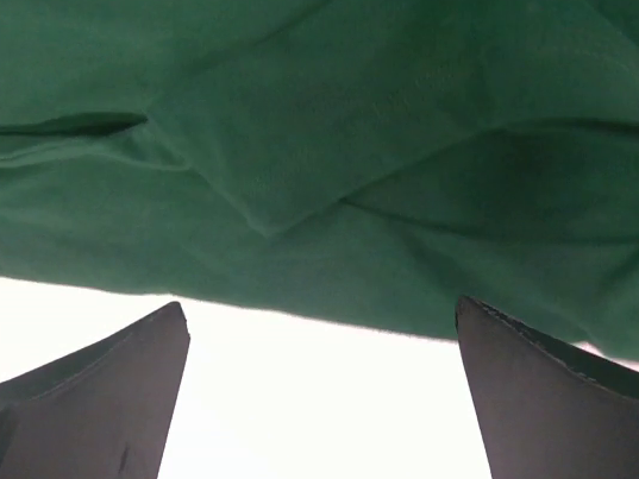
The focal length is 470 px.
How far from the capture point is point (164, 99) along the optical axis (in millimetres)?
206

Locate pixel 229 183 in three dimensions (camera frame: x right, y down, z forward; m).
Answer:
(-0.039, -0.024, 0.202)

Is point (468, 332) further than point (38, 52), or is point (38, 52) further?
point (38, 52)

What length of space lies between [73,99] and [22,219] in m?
0.086

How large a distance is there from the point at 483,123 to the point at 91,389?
0.472 feet

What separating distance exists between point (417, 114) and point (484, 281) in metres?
0.070

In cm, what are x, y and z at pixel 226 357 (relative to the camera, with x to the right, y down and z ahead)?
(-5.1, 6.5, 25.5)

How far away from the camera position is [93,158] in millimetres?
230

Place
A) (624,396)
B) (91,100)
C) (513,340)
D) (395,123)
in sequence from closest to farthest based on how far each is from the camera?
(624,396) < (513,340) < (395,123) < (91,100)

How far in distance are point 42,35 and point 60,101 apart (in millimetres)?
29

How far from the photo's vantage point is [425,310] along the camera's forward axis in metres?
0.192

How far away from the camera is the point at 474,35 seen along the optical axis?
156 millimetres

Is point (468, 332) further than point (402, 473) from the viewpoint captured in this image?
No

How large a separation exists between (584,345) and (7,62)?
291 millimetres

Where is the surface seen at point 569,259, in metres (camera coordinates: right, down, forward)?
(0.091, 0.007, 0.166)

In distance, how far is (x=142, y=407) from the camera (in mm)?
111

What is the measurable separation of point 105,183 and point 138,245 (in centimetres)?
3.5

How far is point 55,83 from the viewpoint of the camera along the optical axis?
225mm

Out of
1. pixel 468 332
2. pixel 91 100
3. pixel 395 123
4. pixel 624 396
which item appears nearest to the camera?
pixel 624 396

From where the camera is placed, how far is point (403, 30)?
16.6cm

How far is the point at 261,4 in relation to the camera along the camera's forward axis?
0.183 meters

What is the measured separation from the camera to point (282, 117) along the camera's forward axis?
0.186 metres

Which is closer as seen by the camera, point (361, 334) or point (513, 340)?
point (513, 340)
